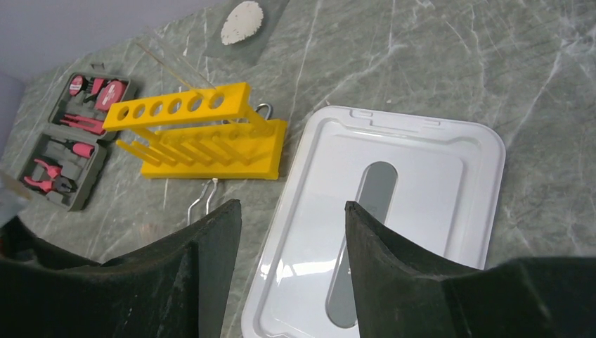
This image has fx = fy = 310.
If you cut the picture in two and binned the half without the white lid, which half, left or right, did you bin? Answer: Left
From the wrist camera's view, which side of the white lid faces toward the gripper: right or left? Answer: Left
